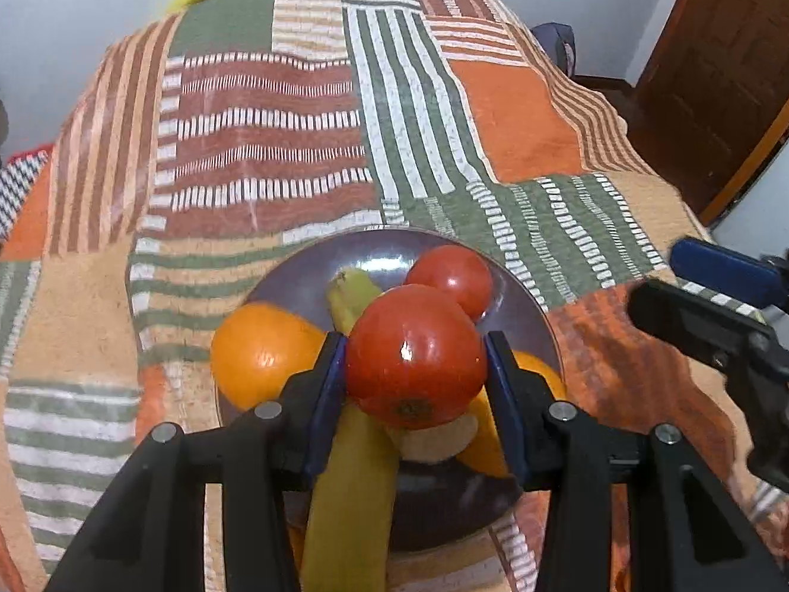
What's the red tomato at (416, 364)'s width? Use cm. 4.1 cm
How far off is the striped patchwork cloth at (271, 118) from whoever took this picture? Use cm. 28.5 cm
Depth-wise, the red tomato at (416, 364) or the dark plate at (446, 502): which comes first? The red tomato
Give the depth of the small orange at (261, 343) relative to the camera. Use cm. 13.7 cm
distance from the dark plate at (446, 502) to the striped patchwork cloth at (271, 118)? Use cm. 31.0 cm
